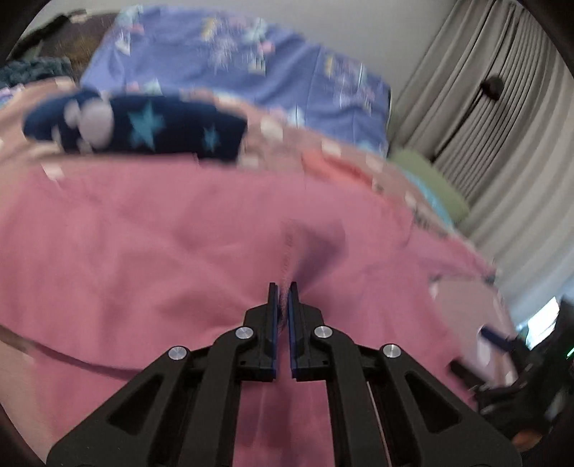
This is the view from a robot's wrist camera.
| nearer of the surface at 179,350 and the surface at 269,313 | surface at 179,350 |
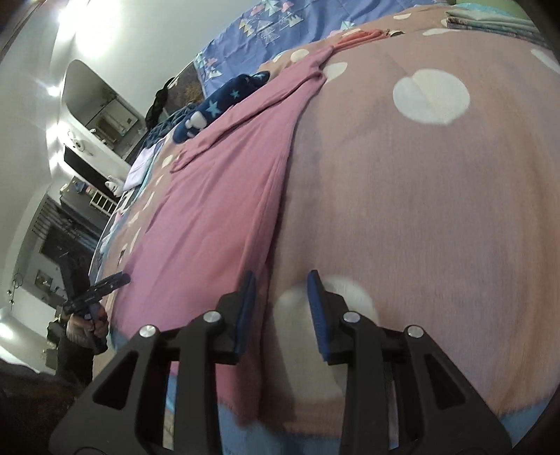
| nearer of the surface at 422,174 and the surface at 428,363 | surface at 428,363 |
